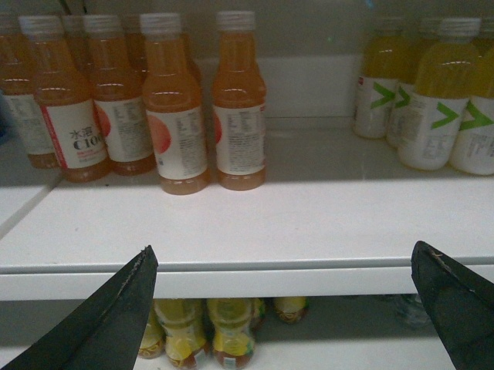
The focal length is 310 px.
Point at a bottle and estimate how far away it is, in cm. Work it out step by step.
Pixel: (440, 98)
Opposite edges: (421, 169), (460, 19)
Span in the image = sqrt((460 - 421)^2 + (169 - 19)^2) = 155 px
Physical span ≈ 18.3 cm
Depth = focal length * physical span / span in the image = 310 * 18.3 / 155 = 36.6 cm
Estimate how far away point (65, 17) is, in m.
0.353
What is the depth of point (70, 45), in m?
0.366
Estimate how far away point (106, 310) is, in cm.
7.1
